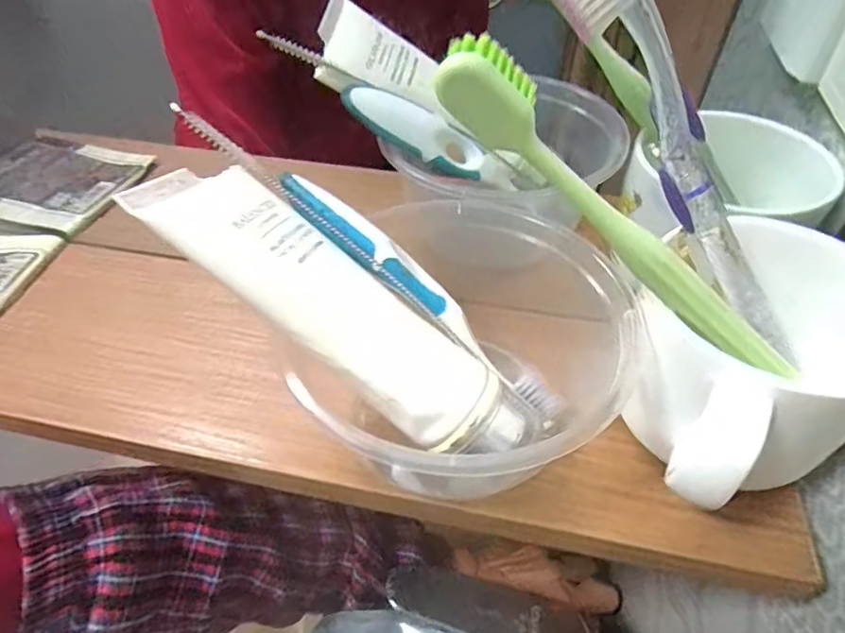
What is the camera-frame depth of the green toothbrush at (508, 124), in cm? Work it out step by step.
Opposite edges: (451, 41), (790, 378)
Physical size parallel to the image plane ≈ 13.1 cm
Size in the image = √((790 − 451)² + (378 − 41)²) = 478 px
Focal length ≈ 540 px
Depth = focal length × physical size / size in the image = 540 × 13.1 / 478 = 14.8 cm
